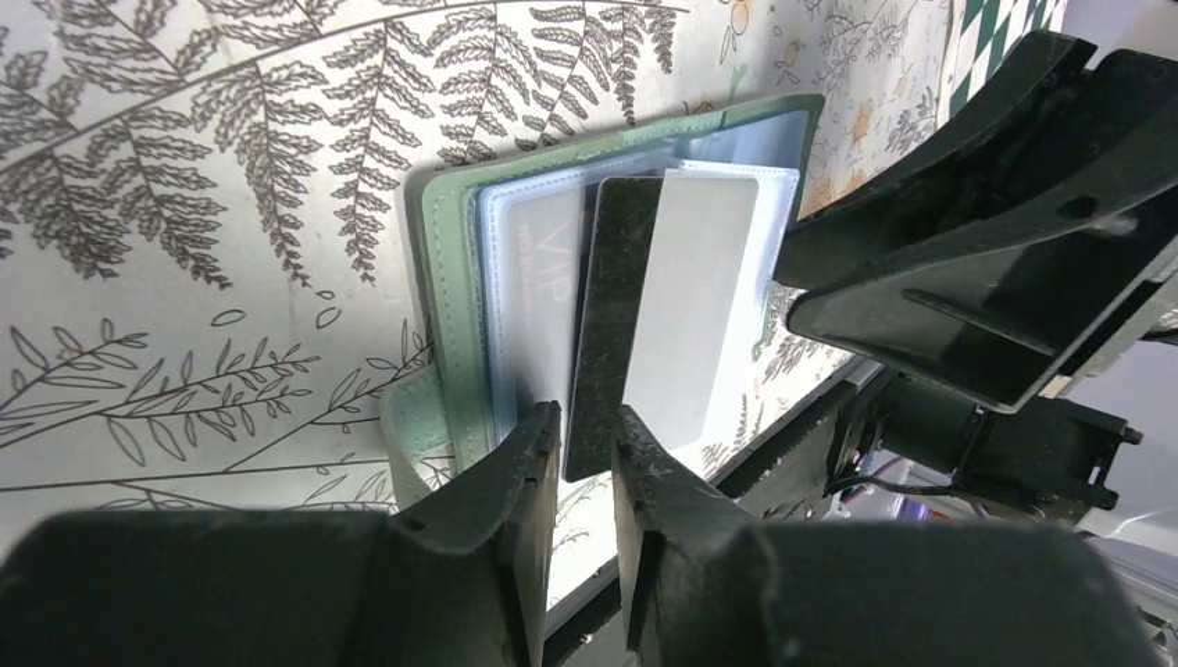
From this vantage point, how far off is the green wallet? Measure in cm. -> The green wallet lies at roughly 19.4cm from the camera.
